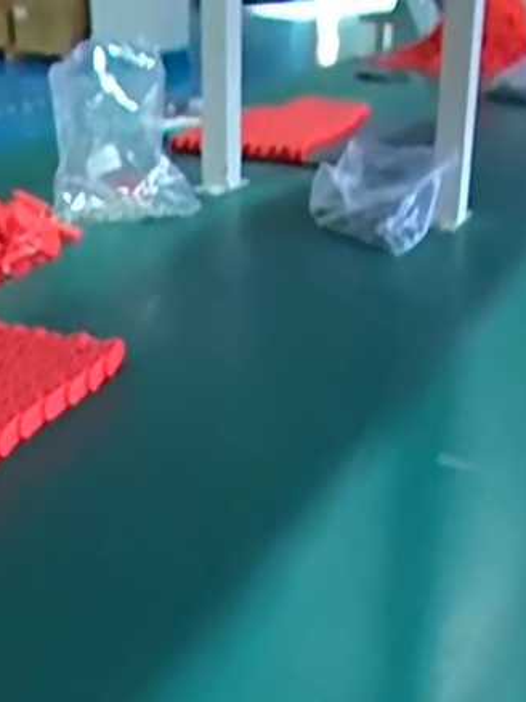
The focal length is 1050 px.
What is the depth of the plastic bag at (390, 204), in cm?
131.3
